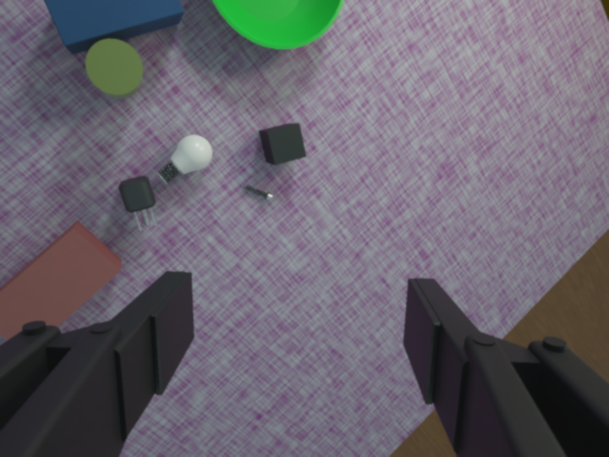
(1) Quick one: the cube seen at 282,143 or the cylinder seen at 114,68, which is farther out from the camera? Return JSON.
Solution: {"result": "cube"}
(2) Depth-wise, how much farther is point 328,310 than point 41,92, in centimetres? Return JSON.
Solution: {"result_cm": 13.4}
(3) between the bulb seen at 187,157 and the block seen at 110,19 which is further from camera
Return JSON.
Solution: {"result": "bulb"}
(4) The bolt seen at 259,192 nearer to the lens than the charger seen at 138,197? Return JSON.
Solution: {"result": false}
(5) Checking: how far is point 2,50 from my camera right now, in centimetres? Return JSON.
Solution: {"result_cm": 34.6}
